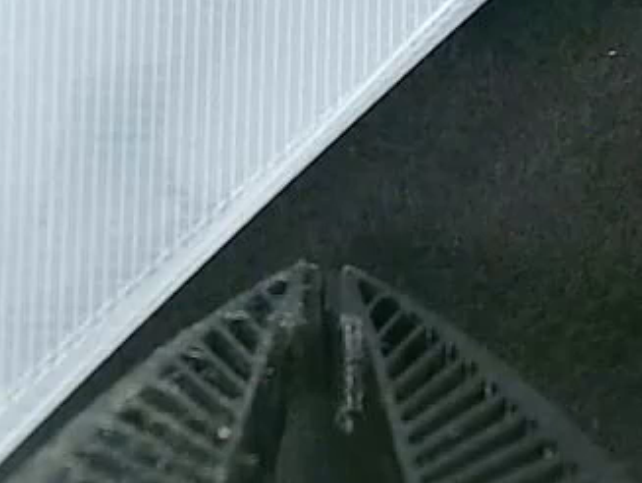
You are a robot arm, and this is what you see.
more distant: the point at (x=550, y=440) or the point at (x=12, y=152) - The point at (x=12, y=152)
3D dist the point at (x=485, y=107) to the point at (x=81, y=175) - 2.9 in
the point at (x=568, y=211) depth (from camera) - 6.2 in
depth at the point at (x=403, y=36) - 6.3 in
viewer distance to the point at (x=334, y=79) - 6.3 in
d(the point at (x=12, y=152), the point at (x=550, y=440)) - 4.1 in
